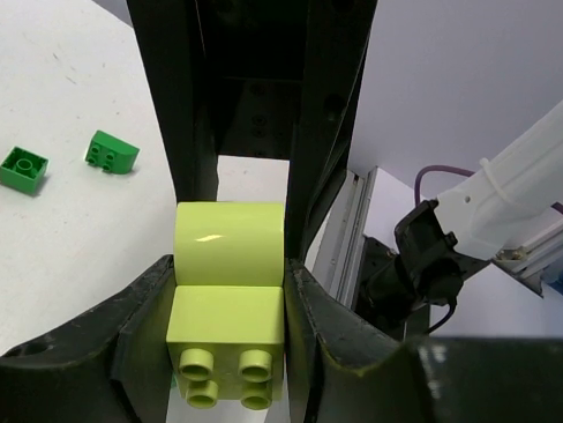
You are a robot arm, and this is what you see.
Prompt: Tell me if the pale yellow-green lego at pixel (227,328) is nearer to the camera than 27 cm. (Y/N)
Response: Y

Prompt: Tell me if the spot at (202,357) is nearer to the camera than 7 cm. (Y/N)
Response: N

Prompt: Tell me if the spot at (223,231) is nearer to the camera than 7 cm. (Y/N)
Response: N

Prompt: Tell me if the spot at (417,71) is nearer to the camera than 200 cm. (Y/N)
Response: Y

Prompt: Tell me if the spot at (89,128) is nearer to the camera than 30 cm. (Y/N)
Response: N

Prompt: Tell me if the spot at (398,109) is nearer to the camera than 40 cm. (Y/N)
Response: N

